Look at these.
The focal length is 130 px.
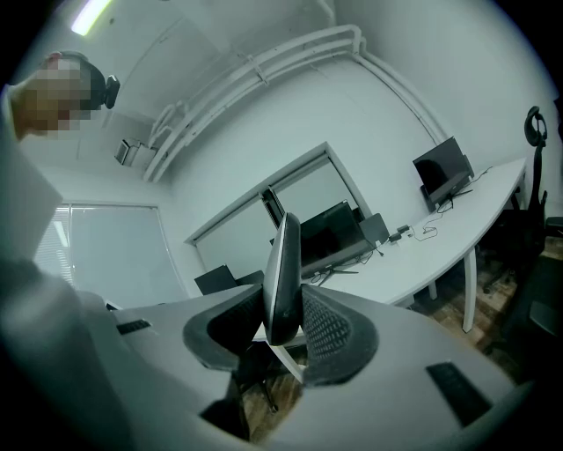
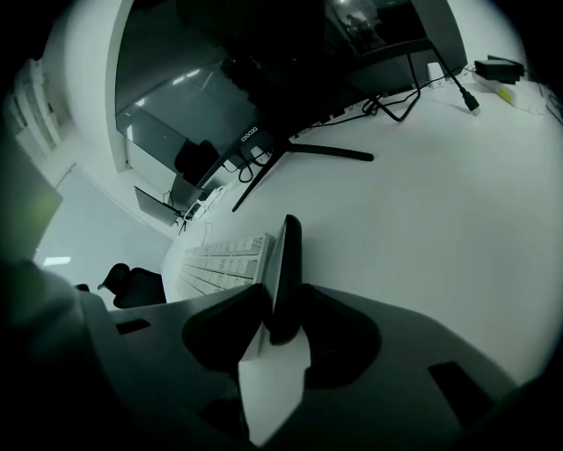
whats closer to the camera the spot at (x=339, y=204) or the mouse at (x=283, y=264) the mouse at (x=283, y=264)
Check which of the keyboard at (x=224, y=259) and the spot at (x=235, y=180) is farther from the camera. That's the spot at (x=235, y=180).
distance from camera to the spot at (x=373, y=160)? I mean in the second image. Close to 14.3 centimeters.
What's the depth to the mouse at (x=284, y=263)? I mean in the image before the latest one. I'd estimate 10.3 centimeters.
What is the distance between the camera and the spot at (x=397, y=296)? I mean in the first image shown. The depth is 40.4 centimeters.
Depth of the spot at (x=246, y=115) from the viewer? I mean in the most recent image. Roughly 18.2 centimeters from the viewpoint.
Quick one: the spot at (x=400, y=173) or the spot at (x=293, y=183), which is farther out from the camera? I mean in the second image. The spot at (x=293, y=183), by depth.
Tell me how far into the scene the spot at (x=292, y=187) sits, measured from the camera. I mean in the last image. About 22.5 centimeters from the camera.
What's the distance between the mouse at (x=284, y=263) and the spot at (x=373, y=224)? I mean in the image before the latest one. I get 106.7 centimeters.
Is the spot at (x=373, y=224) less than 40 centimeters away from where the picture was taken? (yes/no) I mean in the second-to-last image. No.
